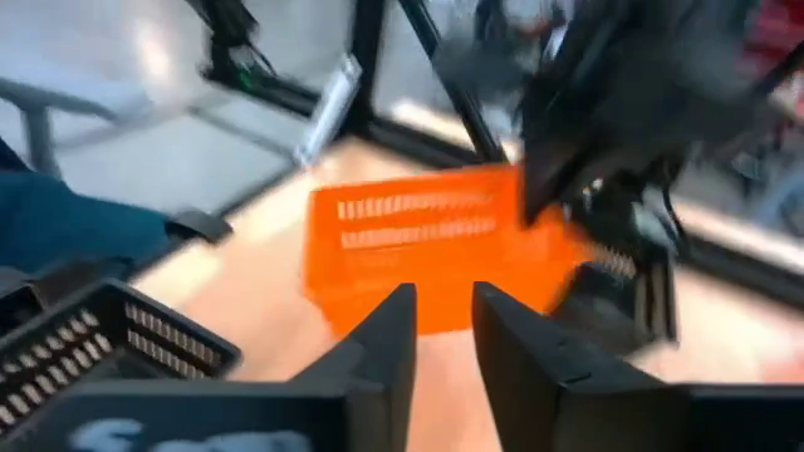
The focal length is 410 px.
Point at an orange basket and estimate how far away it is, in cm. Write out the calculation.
Position in the image: (425, 230)
Opposite edges: (433, 173), (455, 330)
Size in the image = √((455 - 433)² + (330 - 173)²) = 159 px
True size ≈ 10.0 cm
Depth = focal length × true size / size in the image = 410 × 10.0 / 159 = 25.8 cm
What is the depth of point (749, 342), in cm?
37.9
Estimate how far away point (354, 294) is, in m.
0.209
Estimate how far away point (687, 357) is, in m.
0.352
